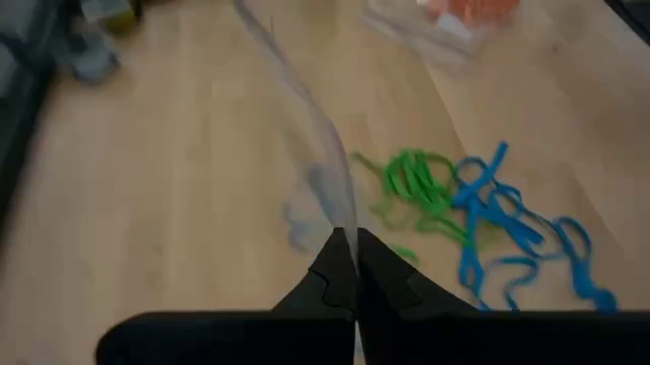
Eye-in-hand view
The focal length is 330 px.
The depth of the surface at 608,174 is 303 mm.
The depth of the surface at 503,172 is 313 mm.
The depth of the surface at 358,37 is 421 mm.
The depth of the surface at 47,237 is 322 mm.
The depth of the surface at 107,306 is 285 mm.
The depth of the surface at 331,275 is 72 mm.
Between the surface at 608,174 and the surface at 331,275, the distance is 350 mm.
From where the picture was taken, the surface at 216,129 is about 369 mm away.
